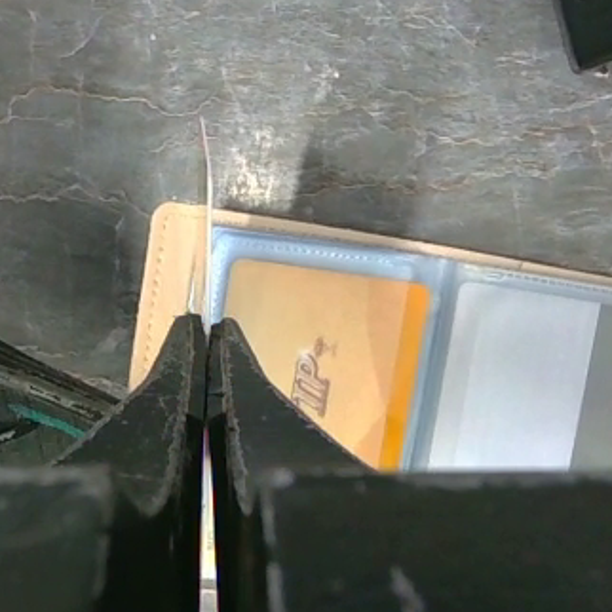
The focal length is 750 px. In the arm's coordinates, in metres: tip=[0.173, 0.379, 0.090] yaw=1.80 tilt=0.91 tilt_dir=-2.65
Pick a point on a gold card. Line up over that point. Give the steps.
Gold card: at (337, 337)
Going straight down, the gripper lands at: (278, 308)
Gap right in the image ≈ 0.017 m
Gap up in the image ≈ -0.008 m
Image right, in the arm's axes = (cos(yaw), sin(yaw)) = (cos(1.80), sin(1.80)) = (-0.227, 0.974)
Image up, in the arm's axes = (-sin(yaw), cos(yaw)) = (-0.974, -0.227)
Move = gap right × image right + gap up × image up = 0.017 × (-0.227, 0.974) + (-0.008) × (-0.974, -0.227) = (0.004, 0.018) m
Goal = tip + move = (0.173, 0.379) + (0.004, 0.018) = (0.177, 0.397) m
Distance to move = √(0.004² + 0.018²) = 0.018 m
Already lined up (within 0.02 m)? 0.018 < 0.02, so yes
